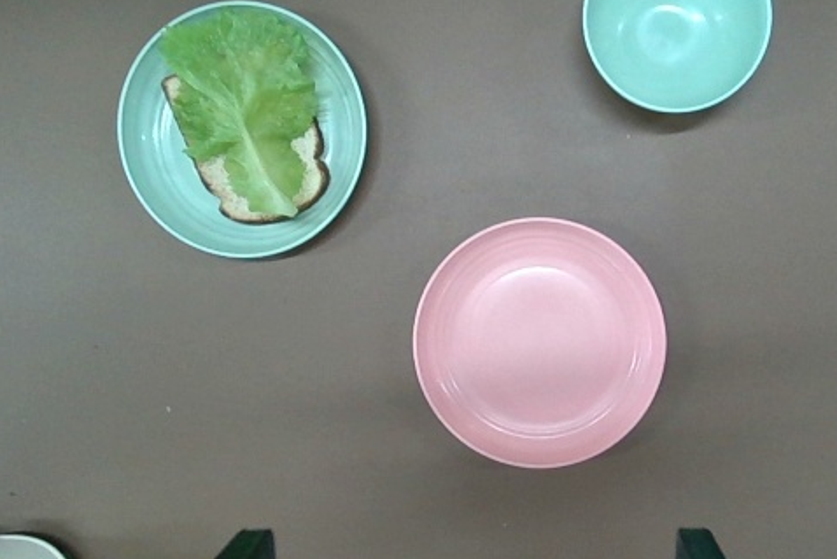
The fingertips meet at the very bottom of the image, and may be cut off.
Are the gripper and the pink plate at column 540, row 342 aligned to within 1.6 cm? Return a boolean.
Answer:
false
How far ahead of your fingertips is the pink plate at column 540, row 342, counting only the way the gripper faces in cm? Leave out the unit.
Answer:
38.9
